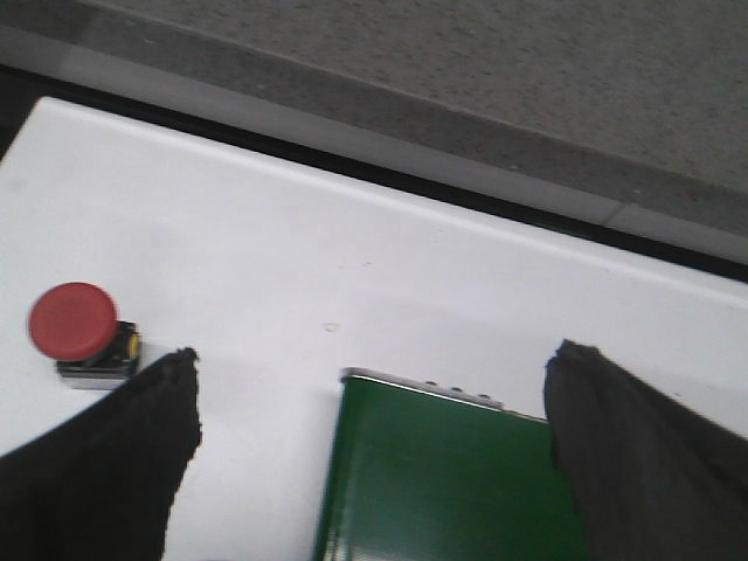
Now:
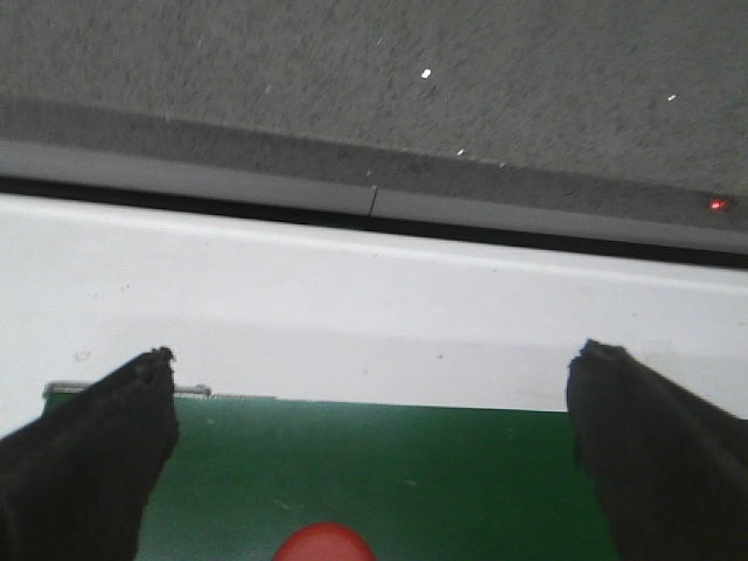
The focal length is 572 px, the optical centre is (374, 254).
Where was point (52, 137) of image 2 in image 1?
[323, 111]
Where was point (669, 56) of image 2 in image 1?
out of view
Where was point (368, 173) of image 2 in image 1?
[635, 191]
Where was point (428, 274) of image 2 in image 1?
[657, 301]
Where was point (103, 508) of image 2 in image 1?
on the gripper
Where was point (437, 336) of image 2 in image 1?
[670, 371]
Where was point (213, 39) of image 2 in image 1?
[489, 27]
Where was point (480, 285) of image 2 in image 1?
[712, 322]
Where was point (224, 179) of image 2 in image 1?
[470, 174]
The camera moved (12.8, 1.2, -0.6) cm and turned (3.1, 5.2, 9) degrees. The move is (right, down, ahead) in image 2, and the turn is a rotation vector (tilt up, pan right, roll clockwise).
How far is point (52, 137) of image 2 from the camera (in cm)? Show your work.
Same point in image 1: (323, 111)
Lens distortion: small
With the camera's turn undone = (323, 111) rotated by (-3.1, -5.2, -9) degrees = (252, 155)
Parallax in x = 252 - 52 = 200 px
Pixels from centre = 252 - 374 = -122 px
Depth = (focal length · move right - pixels from centre · move ahead) / parallax = (572 · 12.8 - (-122) · (-0.6)) / 200 = (7321.6 - 73.2) / 200 = 7248.4 / 200 = 36.2 cm
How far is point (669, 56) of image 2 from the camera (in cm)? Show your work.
Same point in image 1: out of view, so can't triangulate
Depth by eye ≈ 49.0 cm
